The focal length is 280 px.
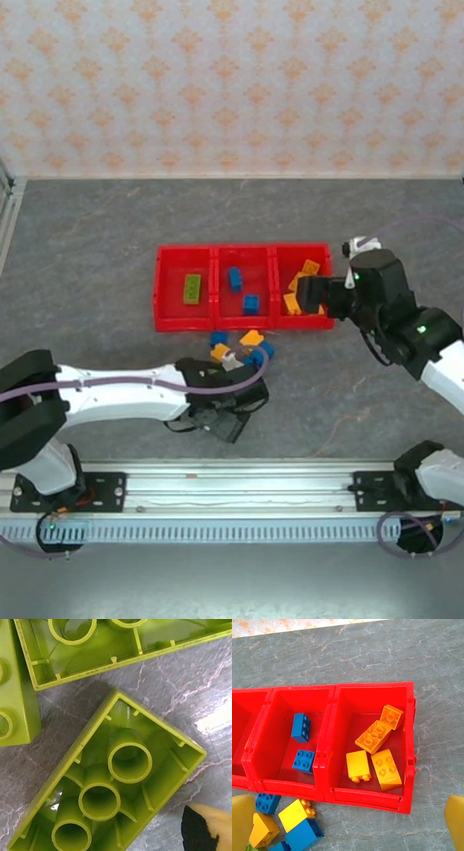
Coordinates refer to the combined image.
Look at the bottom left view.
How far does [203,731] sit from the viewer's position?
108mm

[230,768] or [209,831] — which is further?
[230,768]

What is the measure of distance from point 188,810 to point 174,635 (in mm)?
56

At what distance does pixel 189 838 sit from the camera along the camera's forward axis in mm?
94

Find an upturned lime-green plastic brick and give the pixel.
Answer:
[106, 794]

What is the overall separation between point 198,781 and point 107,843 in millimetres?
41

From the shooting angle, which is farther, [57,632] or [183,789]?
[183,789]

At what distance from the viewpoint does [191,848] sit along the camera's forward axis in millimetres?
93

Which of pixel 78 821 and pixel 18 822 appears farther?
pixel 18 822

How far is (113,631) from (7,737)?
49 millimetres

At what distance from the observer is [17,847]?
0.09 meters

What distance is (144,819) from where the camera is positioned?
9.0cm

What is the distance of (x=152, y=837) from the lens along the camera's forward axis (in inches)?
4.67

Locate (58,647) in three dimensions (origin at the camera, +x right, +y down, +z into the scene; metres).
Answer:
(-0.020, -0.030, 0.093)

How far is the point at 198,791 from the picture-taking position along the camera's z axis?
0.374 ft

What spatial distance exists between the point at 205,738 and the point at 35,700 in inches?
2.49

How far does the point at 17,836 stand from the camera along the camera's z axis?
0.09 meters

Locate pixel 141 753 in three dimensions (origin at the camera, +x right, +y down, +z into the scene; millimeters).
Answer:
(8, 6, 95)
